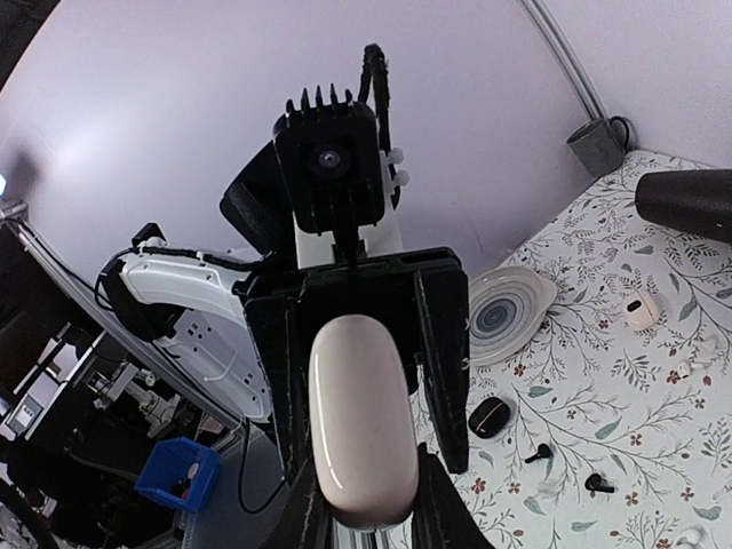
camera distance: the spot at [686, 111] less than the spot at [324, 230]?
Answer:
Nope
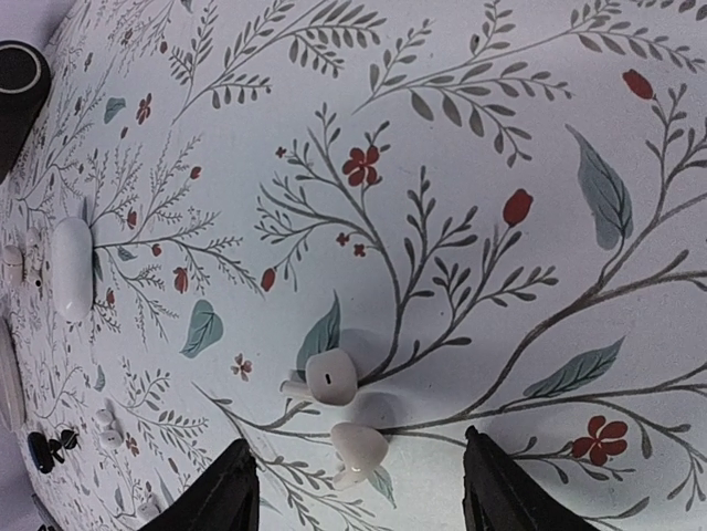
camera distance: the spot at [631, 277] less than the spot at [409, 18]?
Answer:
Yep
